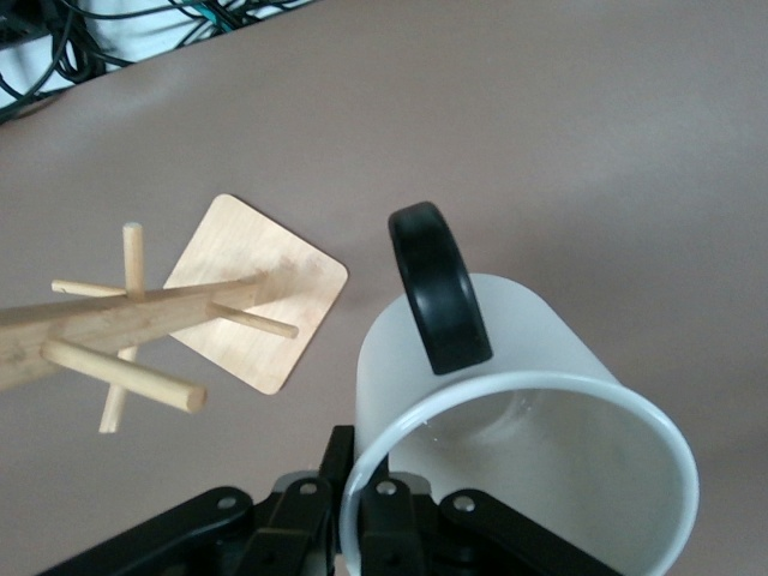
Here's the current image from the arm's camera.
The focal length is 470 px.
Would the right arm have the shorter reach to the cup, if arms stood at the photo's left and right edges?
a) no
b) yes
b) yes
If the robot turns its camera a little to the left, does the cup move toward the middle of the view?
a) no
b) yes
a) no
In 'the cup is ___ the camera than the black handle', which phrase, farther from or closer to, would make the sentence right?
a) farther from
b) closer to
a) farther from
